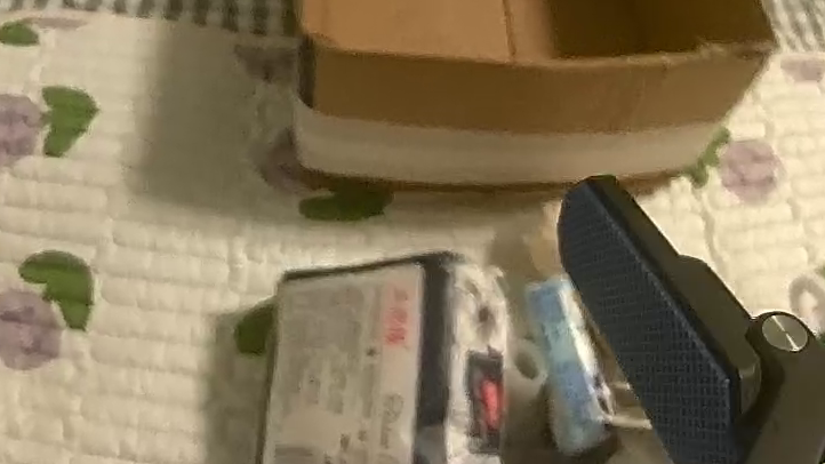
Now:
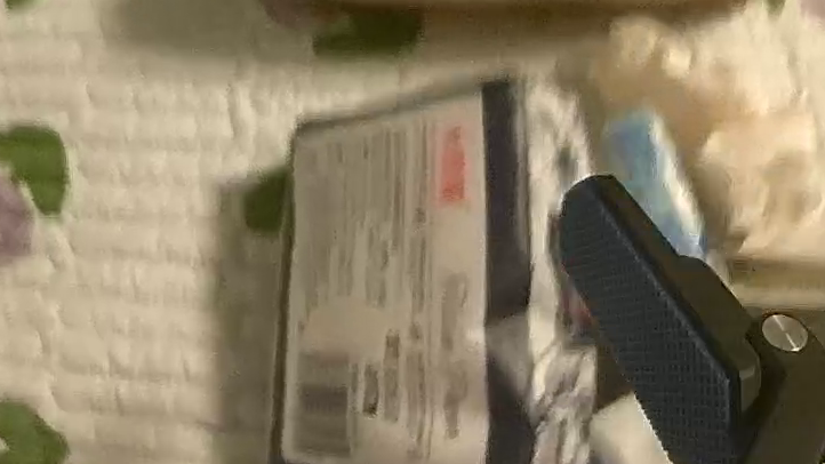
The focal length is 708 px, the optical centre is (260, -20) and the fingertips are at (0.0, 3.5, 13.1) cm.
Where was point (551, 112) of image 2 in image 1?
[476, 282]
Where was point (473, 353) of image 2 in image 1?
[404, 451]
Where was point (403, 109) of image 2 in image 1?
[364, 271]
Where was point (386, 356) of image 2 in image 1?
[340, 450]
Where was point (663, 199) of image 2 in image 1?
[567, 346]
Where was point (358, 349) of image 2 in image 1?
[319, 444]
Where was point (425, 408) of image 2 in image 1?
out of view
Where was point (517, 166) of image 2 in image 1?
[445, 320]
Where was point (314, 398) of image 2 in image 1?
out of view
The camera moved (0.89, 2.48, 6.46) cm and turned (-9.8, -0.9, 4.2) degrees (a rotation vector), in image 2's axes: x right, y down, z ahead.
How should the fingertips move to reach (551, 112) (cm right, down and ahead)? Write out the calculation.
Match in image 1: (476, 282)
Lens distortion: too large to triangulate
Estimated depth ≈ 17.4 cm
Right of the camera ≈ 7.7 cm
Down from the camera ≈ 3.5 cm
From the fingertips = (right, down, depth) − fingertips = (7.7, 3.5, 17.4) − (0.0, 3.5, 13.1) = (7.7, 0.0, 4.3) cm
Would the fingertips close on that exact spot? no
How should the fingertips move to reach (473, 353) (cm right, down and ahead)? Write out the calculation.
Match in image 1: (404, 451)
Lens distortion: too large to triangulate
Estimated depth ≈ 14.3 cm
Right of the camera ≈ 5.0 cm
Down from the camera ≈ 8.7 cm
From the fingertips = (right, down, depth) − fingertips = (5.0, 8.7, 14.3) − (0.0, 3.5, 13.1) = (5.0, 5.2, 1.2) cm
Would the fingertips close on that exact spot? no
